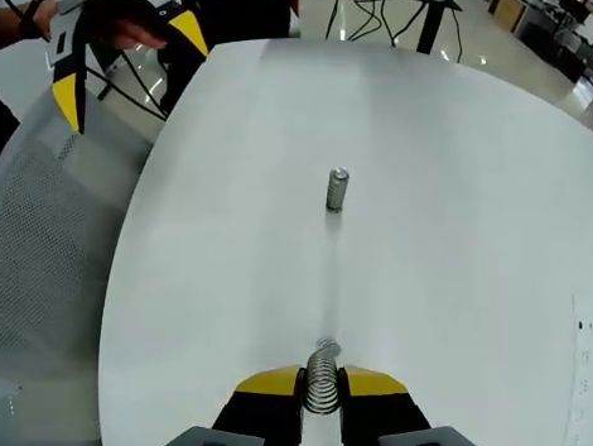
### Let me know how far beyond pixel (305, 440) pixel (159, 298) sits along the viewing direction.
A: 105 mm
B: 58 mm
C: 32 mm
B

### Guess how far pixel (475, 236) is from the lens.
A: 446 mm
B: 237 mm
C: 1582 mm
D: 840 mm
B

### If I'm looking through this camera, how far away is pixel (128, 296)?
A: 469 mm
B: 674 mm
C: 327 mm
D: 227 mm
D

### Give me the range from the camera to pixel (154, 177).
A: 287 mm
B: 510 mm
A

### Which has the larger distance to the camera, pixel (117, 374) or pixel (288, 34)?
A: pixel (288, 34)
B: pixel (117, 374)
A

